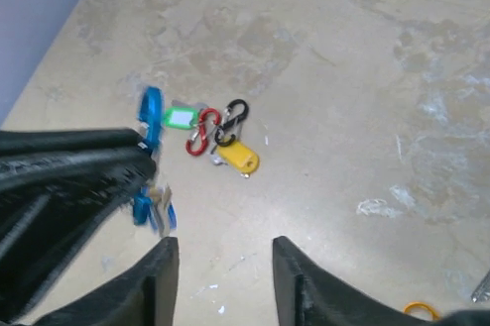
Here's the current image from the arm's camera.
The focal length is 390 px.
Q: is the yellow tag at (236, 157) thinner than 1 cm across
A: no
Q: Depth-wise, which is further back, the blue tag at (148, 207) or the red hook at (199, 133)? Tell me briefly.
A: I think the red hook.
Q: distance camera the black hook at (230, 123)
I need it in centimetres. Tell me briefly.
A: Estimated at 37.7 cm.
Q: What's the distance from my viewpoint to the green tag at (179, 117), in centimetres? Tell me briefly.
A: It's roughly 41.5 cm from the lens.
